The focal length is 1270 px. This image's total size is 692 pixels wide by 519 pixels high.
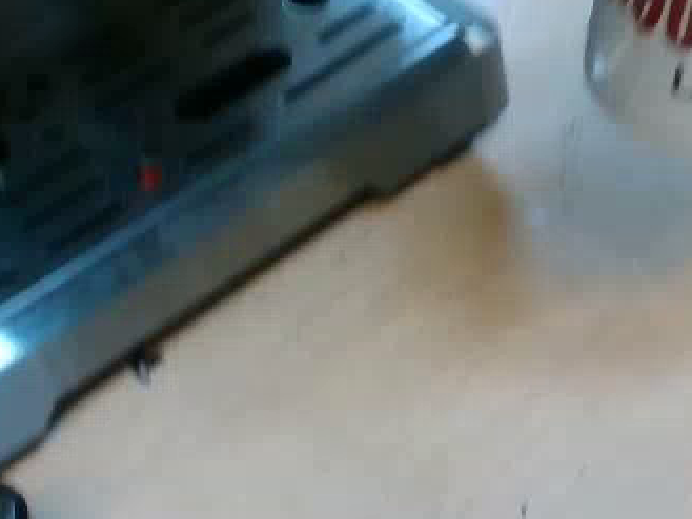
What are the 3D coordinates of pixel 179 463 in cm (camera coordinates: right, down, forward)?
(-5.8, 7.1, 44.0)

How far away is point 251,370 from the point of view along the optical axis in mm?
467

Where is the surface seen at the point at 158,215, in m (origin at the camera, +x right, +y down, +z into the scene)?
(-0.065, -0.016, 0.443)

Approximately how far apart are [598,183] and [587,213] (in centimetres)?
1.8

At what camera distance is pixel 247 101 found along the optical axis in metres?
0.481

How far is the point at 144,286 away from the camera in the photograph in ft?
1.425

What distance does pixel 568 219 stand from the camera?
522mm

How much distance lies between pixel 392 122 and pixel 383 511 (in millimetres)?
150

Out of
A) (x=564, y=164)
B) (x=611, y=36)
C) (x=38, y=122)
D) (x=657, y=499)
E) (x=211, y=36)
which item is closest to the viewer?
(x=611, y=36)

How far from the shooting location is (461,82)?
1.670ft

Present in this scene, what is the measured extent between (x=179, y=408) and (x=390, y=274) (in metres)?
0.101

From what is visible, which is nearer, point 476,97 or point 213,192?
point 213,192

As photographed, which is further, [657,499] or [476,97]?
[476,97]

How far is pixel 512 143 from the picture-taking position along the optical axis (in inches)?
21.64

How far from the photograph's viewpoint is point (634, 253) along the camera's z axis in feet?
1.676

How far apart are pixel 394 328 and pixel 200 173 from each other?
95mm

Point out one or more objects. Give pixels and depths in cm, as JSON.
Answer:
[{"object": "espresso machine", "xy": [205, 112], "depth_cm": 47.8}, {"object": "pale wooden table", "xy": [415, 448], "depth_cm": 44.8}]

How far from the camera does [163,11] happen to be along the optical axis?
51.4 centimetres
